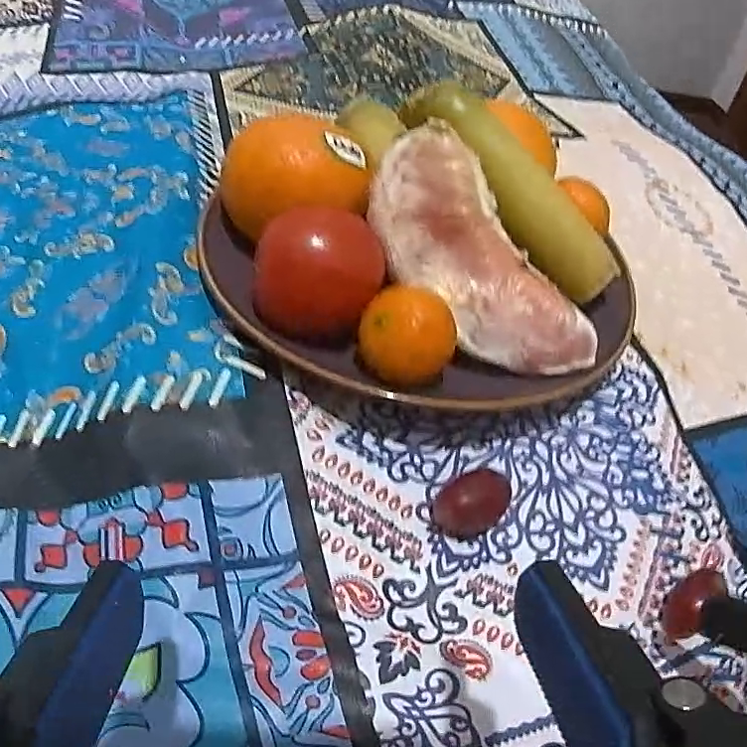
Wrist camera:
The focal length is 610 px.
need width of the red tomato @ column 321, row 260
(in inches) Just about 1.8 in.
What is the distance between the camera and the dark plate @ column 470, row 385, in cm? I'd estimate 21.6 cm.
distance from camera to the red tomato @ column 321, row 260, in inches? 7.9 in or so.
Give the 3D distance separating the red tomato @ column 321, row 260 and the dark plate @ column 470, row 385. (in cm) It comes to 6.9 cm.
